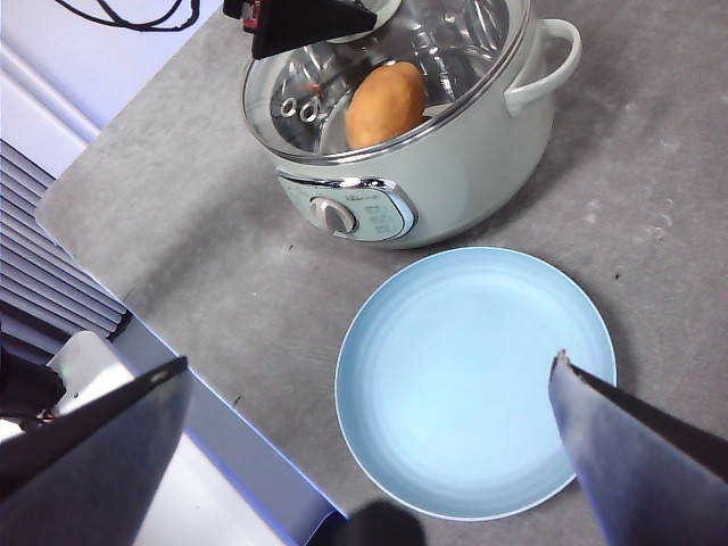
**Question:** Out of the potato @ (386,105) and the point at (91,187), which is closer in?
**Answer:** the potato @ (386,105)

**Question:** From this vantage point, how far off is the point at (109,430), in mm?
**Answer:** 93 millimetres

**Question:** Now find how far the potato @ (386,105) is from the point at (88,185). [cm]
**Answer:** 53.2 centimetres

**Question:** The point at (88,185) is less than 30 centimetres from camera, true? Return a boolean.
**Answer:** false

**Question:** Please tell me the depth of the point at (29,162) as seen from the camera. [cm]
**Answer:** 133.8 centimetres

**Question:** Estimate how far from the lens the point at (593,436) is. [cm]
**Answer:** 11.2 centimetres

